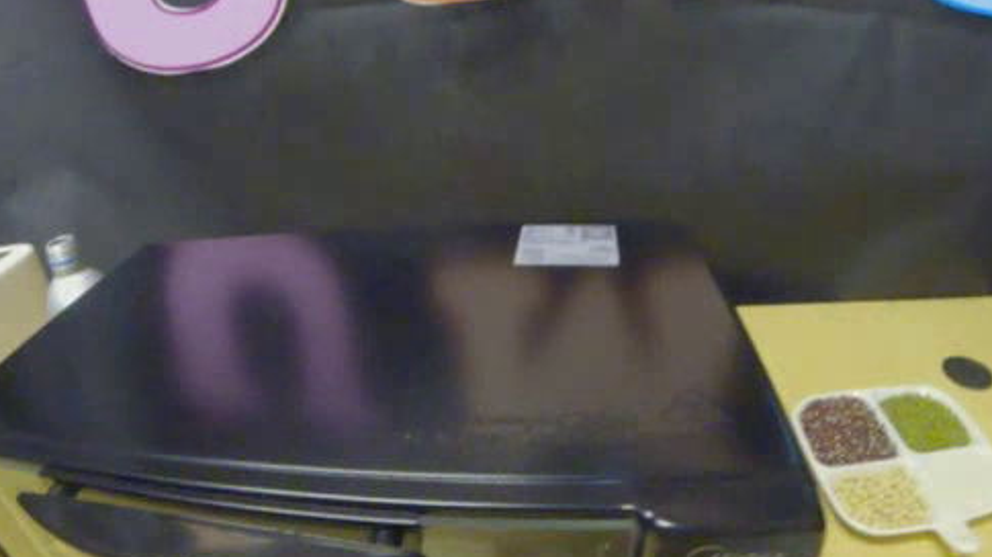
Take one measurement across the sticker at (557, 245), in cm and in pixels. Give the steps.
True size: about 5.1 cm
Edge pixels: (516, 245), (618, 245)
Size in pixels = 618 - 516 = 102 px
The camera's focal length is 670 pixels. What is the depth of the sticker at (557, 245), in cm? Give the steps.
Distance = focal length * true size / size in pixels = 670 * 5.1 / 102 = 33.5 cm
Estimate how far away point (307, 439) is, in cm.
20.1
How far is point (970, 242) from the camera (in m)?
0.521
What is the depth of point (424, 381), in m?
0.223
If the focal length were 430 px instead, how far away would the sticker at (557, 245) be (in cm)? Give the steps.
Distance = focal length * true size / size in pixels = 430 * 5.1 / 102 = 21.5 cm
